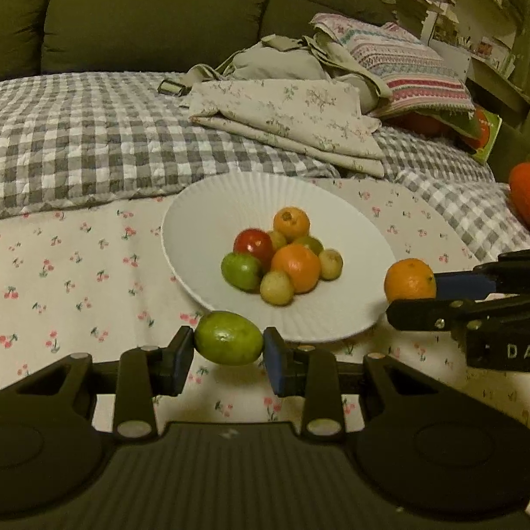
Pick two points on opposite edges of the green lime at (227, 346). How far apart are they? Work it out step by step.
True span: about 2.6 cm
Endpoints: (225, 365), (231, 313)
Span in pixels = sqrt((231 - 225)^2 + (365 - 313)^2) = 52 px
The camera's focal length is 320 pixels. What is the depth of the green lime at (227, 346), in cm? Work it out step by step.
Depth = focal length * true span / span in pixels = 320 * 2.6 / 52 = 16.0 cm
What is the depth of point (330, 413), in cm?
6.4
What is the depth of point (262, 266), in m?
0.250
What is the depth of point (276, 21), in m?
0.719
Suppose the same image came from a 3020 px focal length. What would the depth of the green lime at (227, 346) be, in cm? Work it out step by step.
Depth = focal length * true span / span in pixels = 3020 * 2.6 / 52 = 151.0 cm
